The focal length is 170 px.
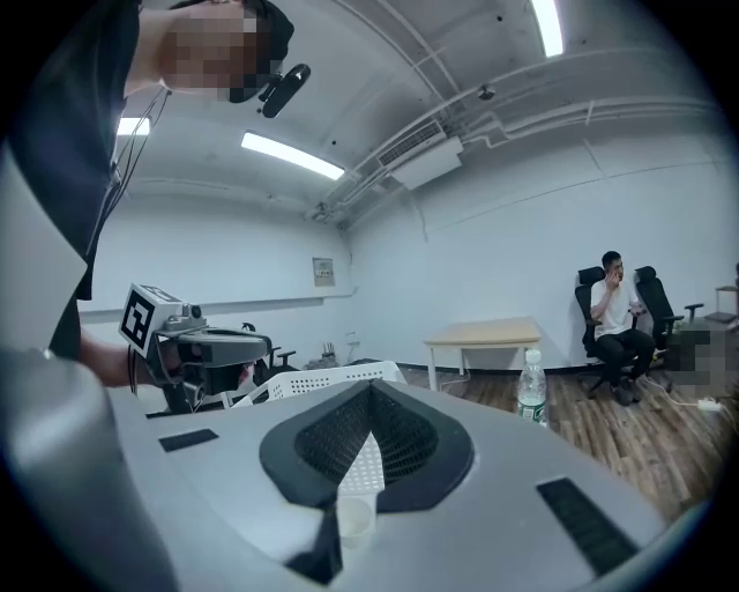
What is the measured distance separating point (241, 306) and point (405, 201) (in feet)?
10.265

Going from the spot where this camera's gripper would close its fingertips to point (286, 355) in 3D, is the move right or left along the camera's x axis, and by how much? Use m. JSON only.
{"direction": "left", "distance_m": 1.025}

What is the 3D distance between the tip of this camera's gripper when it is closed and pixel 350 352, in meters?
3.563

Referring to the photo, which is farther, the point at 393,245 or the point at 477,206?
the point at 393,245

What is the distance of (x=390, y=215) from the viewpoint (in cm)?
300.3

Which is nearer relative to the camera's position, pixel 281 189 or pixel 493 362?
pixel 493 362

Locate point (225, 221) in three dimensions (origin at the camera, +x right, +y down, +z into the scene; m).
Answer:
(-2.247, -1.147, 2.139)

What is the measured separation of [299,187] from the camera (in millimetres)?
2642

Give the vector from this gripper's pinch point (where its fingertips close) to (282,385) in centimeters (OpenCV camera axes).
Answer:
(-25.2, 21.1, 34.3)

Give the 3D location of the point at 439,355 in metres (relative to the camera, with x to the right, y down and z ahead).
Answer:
(1.035, 0.909, 2.478)

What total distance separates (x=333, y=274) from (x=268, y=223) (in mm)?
1525

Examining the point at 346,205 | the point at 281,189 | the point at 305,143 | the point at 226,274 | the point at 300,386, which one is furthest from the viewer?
the point at 346,205

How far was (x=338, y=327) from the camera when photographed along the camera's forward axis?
3386 millimetres

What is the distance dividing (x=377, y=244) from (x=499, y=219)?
6.827 ft

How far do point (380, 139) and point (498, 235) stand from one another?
2113 mm

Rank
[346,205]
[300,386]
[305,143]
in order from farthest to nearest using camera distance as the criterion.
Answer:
[346,205]
[305,143]
[300,386]

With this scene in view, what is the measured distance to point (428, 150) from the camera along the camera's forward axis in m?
1.712

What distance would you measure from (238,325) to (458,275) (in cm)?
323.3

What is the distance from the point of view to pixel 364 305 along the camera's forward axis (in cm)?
353.0

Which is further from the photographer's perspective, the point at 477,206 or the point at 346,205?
the point at 346,205

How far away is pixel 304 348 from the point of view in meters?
2.844

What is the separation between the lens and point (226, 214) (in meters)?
2.151

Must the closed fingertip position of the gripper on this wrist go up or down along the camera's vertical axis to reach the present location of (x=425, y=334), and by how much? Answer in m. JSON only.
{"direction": "down", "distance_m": 0.565}

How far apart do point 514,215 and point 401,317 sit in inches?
88.04

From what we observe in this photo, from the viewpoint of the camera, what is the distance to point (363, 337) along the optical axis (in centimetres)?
358.8

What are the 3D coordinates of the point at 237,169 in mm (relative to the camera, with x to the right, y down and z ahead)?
(-1937, -1829, 1844)

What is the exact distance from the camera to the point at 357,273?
365.5 cm
